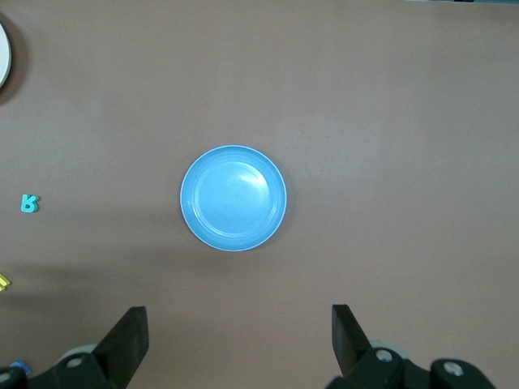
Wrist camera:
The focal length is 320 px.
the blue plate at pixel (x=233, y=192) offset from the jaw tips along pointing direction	0.44 m
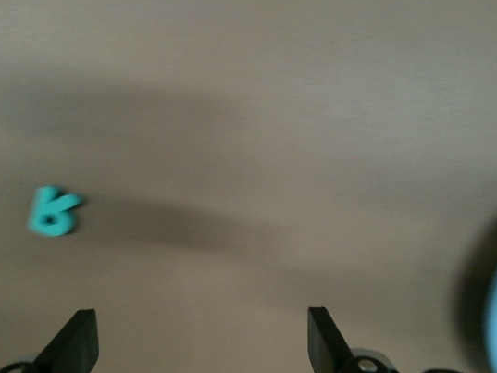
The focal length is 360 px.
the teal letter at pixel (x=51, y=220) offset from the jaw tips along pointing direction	0.10 m
